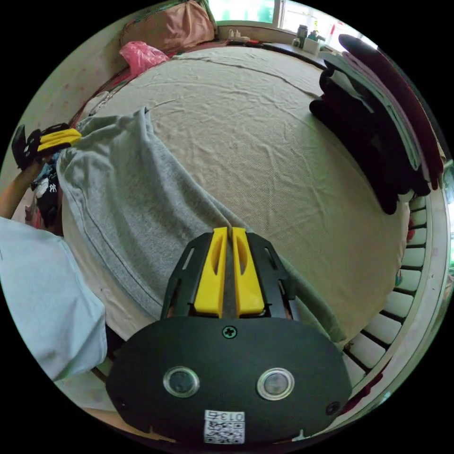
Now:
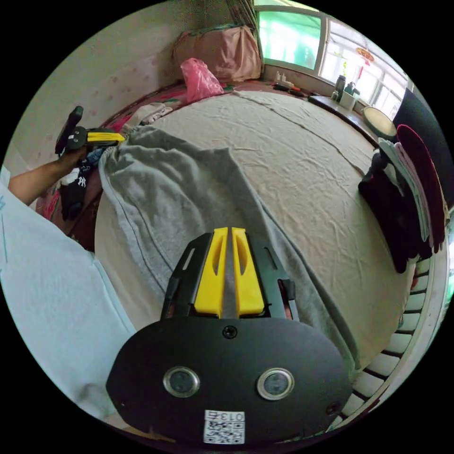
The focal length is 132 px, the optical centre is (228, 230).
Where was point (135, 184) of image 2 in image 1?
[77, 170]
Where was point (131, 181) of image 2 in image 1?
[75, 169]
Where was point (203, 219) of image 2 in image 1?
[118, 178]
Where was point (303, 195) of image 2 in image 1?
[222, 124]
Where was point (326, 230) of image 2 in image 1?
[253, 154]
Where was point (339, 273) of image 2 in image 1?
[280, 204]
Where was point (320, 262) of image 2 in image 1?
[246, 192]
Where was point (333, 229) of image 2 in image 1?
[265, 152]
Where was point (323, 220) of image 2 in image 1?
[249, 144]
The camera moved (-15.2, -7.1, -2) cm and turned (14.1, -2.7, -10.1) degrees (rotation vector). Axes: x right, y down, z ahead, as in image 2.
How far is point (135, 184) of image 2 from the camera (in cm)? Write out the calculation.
In image 1: (77, 170)
Lens distortion: too large to triangulate
Depth by eye: about 29.0 cm
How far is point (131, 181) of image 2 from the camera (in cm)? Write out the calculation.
In image 1: (75, 169)
Lens distortion: too large to triangulate
Depth by eye: about 29.1 cm
